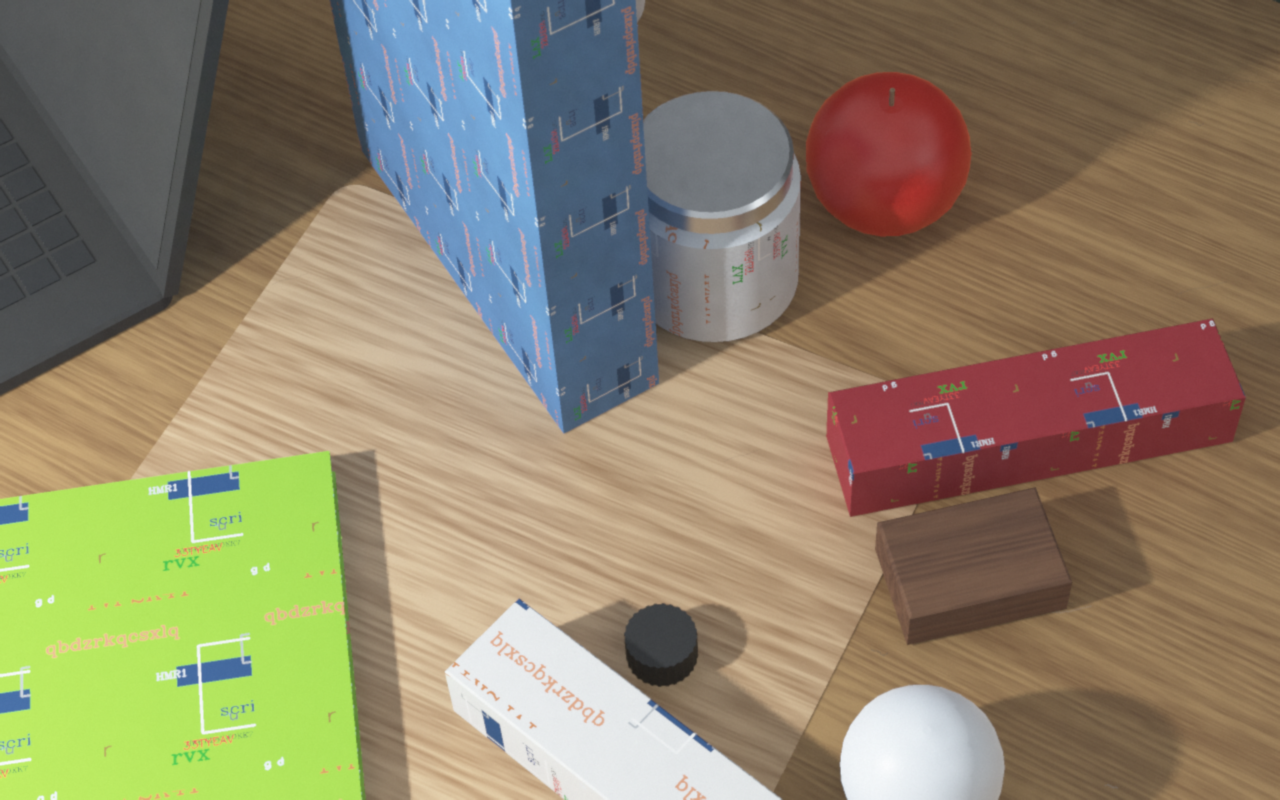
**What's the box at (x=1033, y=417)'s width?**
0.057 m

**What's the block at (x=972, y=565)'s width?**
0.076 m

**The box at (x=1033, y=417), length end to end?**
0.185 m

